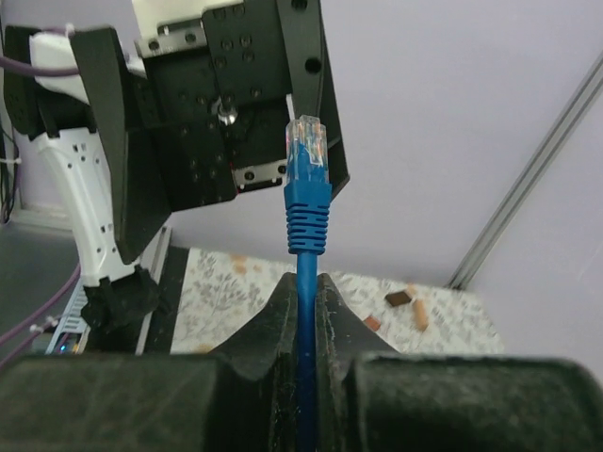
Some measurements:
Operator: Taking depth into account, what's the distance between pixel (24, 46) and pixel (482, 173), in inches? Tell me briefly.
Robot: Pixel (24, 46) and pixel (482, 173) are 32.3 in apart.
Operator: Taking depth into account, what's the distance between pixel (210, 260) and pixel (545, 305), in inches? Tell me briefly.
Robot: Pixel (210, 260) and pixel (545, 305) are 27.0 in apart.
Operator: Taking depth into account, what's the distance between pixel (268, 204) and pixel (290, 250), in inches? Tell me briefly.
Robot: Pixel (268, 204) and pixel (290, 250) are 29.7 in apart.
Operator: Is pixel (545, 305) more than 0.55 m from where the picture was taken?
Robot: Yes.
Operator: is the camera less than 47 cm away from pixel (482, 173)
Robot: No.
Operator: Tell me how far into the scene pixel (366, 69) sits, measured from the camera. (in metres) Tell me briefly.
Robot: The z-distance from the camera to pixel (366, 69) is 0.722 m.
